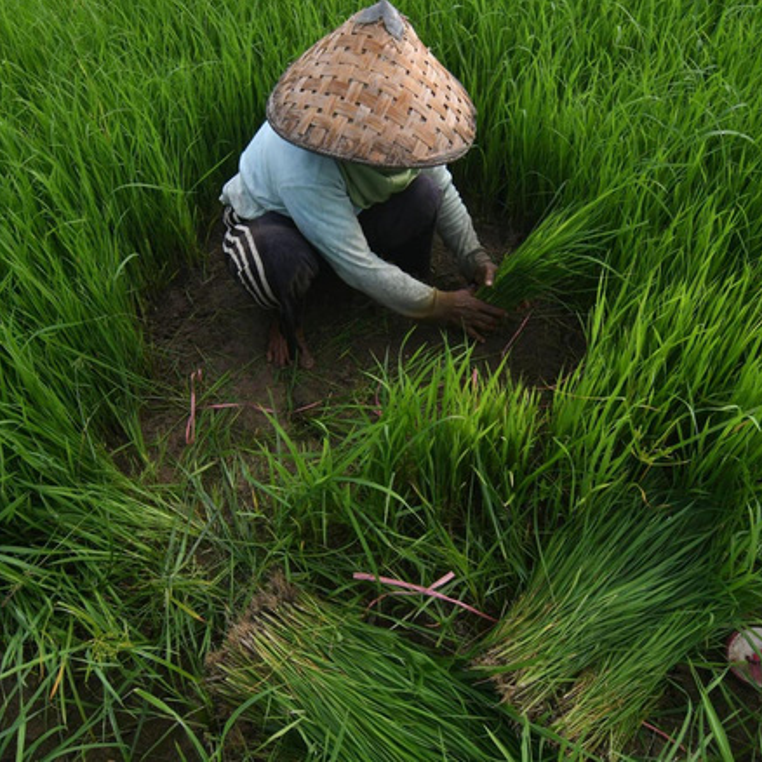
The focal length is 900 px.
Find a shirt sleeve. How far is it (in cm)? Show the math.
Location: (350, 244)
Opposite edges: (289, 180), (420, 317)
Span in the image = √((420 - 289)² + (317 - 180)²) = 190 px
True span ≈ 36.8 cm
Distance = focal length · true span / span in the image = 900 · 36.8 / 190 = 174.3 cm
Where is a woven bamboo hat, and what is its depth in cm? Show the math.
Location: (373, 96)
Opposite edges: (280, 79), (474, 115)
Span in the image = √((474 - 280)² + (115 - 79)²) = 197 px
True span ≈ 34.1 cm
Distance = focal length · true span / span in the image = 900 · 34.1 / 197 = 155.8 cm
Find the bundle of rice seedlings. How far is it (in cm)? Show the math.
Location: (555, 258)
Opposite edges: (493, 303), (606, 209)
Span in the image = √((606 - 493)² + (303 - 209)²) = 147 px
True span ≈ 30.8 cm
Distance = focal length · true span / span in the image = 900 · 30.8 / 147 = 188.6 cm
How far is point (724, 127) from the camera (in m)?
1.976
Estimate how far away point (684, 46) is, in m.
2.240
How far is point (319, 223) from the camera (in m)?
1.732
